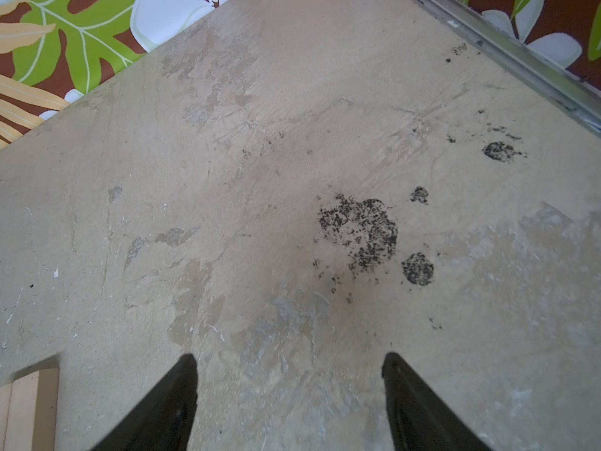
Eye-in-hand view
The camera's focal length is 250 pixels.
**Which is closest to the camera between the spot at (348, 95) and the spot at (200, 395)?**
the spot at (200, 395)

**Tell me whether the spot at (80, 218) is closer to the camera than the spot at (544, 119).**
no

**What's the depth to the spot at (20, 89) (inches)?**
12.4 in

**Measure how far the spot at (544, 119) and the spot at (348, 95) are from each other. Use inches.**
5.4 in

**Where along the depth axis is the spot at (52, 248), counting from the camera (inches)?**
9.4 in

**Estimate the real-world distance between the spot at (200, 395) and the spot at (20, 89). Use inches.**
17.1 in

